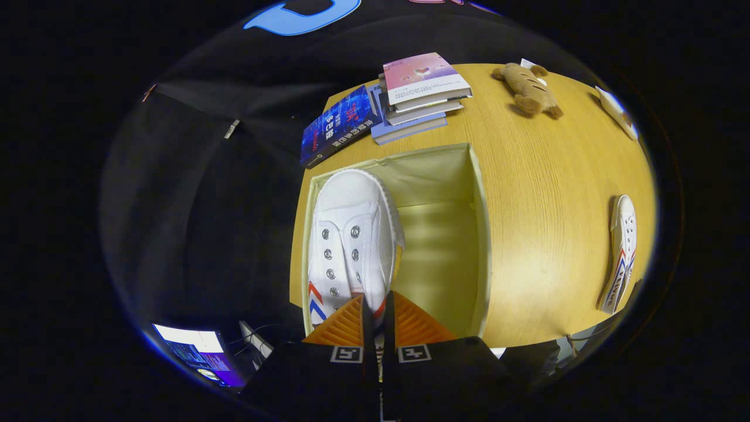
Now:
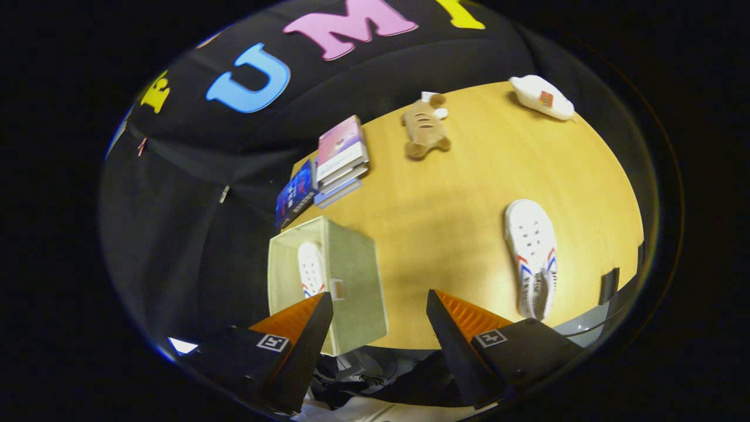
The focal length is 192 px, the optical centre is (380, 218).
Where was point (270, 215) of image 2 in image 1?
[285, 154]
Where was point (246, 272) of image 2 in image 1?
[248, 226]
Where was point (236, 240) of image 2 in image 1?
[239, 186]
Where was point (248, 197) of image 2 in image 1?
[260, 133]
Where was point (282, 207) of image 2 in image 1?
[313, 139]
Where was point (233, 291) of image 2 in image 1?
[229, 249]
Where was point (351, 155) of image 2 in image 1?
[451, 84]
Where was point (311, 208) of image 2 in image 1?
[361, 143]
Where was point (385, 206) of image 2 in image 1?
[489, 156]
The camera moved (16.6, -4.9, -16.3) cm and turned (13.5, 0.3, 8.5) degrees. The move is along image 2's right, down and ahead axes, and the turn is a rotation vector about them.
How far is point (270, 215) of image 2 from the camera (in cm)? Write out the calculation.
Match in image 1: (285, 154)
Lens distortion: too large to triangulate
Depth ≈ 104.5 cm
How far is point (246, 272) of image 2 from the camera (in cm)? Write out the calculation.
Match in image 1: (248, 226)
Lens distortion: too large to triangulate
Depth ≈ 83.7 cm
